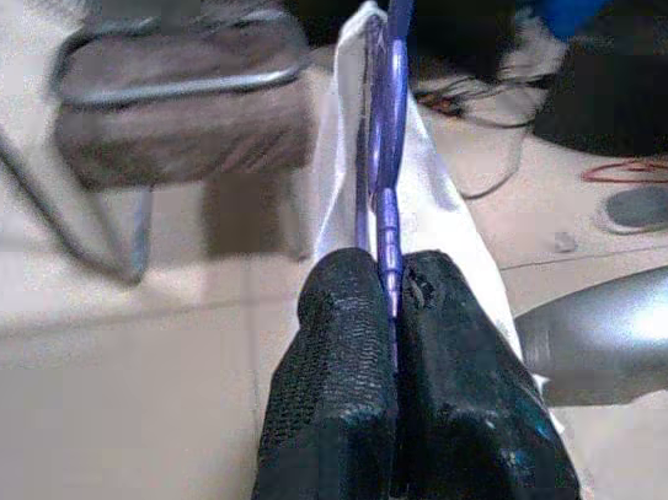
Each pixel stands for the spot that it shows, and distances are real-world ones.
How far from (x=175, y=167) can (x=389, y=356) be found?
0.864 m

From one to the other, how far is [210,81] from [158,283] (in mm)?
499

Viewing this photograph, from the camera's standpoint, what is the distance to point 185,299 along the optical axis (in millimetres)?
1106

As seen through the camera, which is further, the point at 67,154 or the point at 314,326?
the point at 67,154

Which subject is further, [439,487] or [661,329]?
[661,329]

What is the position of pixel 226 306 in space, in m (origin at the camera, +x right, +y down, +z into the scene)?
(-0.233, 0.123, 1.097)

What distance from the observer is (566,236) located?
4.146 feet

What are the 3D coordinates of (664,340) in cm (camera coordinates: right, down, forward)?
(24.3, 6.7, 36.2)

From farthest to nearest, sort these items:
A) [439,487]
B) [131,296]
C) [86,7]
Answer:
[131,296], [86,7], [439,487]

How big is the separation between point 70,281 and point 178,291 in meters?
0.247

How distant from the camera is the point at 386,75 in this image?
92 millimetres

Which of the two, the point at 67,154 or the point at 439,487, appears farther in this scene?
the point at 67,154

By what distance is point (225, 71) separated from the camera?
0.879 meters

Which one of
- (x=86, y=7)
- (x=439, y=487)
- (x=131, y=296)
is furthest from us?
(x=131, y=296)

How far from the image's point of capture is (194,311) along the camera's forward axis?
1.090 m

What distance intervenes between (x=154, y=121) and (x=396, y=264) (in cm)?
81.8

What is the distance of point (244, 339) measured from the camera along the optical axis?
1.051 meters

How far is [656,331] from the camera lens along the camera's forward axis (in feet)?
1.202

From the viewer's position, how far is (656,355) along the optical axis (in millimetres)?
365

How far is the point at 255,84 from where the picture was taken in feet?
2.788

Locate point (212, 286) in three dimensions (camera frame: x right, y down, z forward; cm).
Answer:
(-27.2, 8.3, 112.6)

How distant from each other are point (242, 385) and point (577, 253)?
86.2 centimetres

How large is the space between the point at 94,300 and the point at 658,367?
1.060 metres
